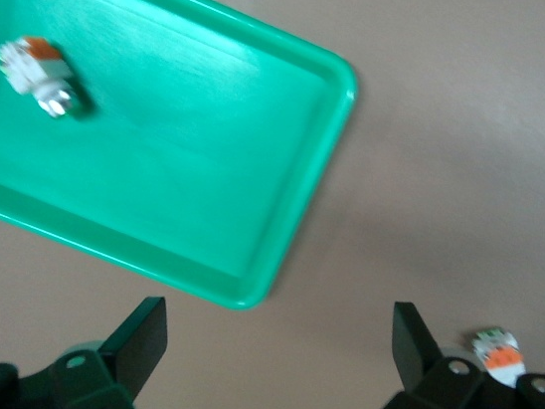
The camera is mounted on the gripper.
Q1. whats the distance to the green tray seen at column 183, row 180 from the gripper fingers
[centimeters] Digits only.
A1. 23.0

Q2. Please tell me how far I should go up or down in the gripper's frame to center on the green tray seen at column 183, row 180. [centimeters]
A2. up 4.2

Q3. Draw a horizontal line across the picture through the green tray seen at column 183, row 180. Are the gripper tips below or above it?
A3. below

